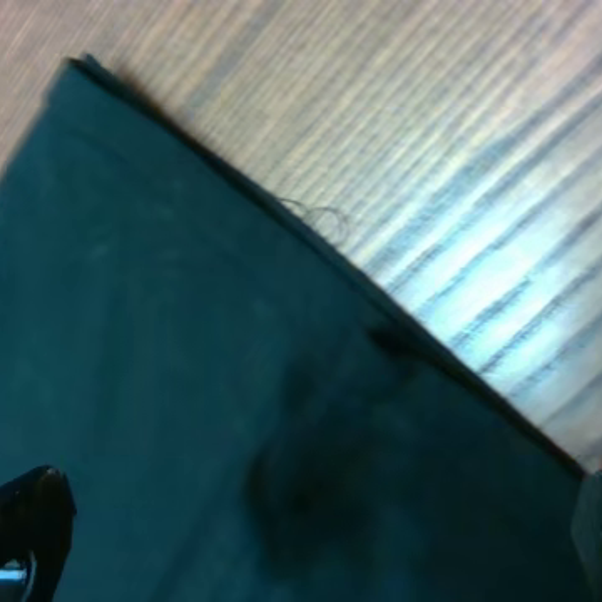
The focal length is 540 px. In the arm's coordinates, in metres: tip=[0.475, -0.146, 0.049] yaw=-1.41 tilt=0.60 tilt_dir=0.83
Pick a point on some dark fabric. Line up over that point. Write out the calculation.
Dark fabric: pixel (144, 343)
Spot straight below the gripper: (401, 437)
Gap right in the image ≈ -0.088 m
Gap up in the image ≈ 0.022 m
Image right, in the arm's axes = (cos(yaw), sin(yaw)) = (cos(-1.41), sin(-1.41)) = (0.160, -0.987)
Image up, in the arm's axes = (-sin(yaw), cos(yaw)) = (0.987, 0.160)
Move = gap right × image right + gap up × image up = -0.088 × (0.160, -0.987) + 0.022 × (0.987, 0.160) = (0.008, 0.090) m
New position = tip + move = (0.475, -0.146) + (0.008, 0.090) = (0.483, -0.056) m
Length of the move = √(0.008² + 0.090²) = 0.090 m
Already lined up (within 0.02 m)? 0.090 ≥ 0.02, so no
